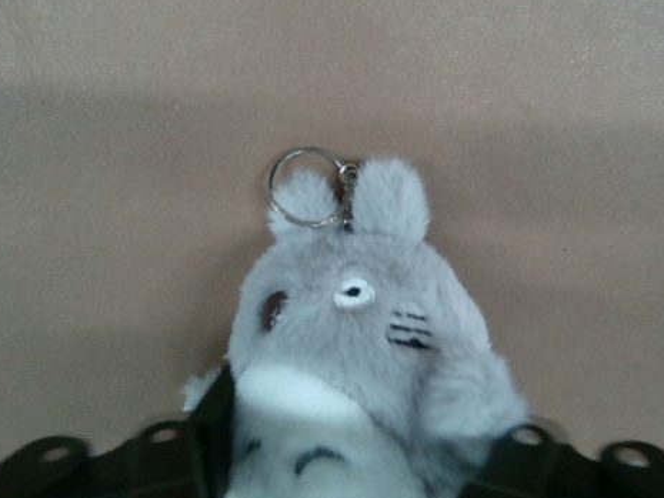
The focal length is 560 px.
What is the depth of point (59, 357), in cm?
16.2
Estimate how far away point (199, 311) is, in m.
0.165
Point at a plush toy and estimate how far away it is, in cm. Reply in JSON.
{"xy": [379, 394], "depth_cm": 11.5}
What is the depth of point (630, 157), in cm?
17.1
